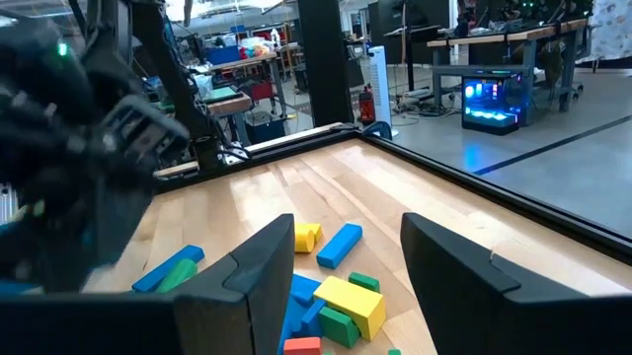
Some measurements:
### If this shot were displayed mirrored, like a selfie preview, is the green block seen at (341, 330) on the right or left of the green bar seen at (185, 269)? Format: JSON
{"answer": "left"}

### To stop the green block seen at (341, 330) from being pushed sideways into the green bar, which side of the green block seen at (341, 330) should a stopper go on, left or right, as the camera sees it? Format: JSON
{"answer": "left"}

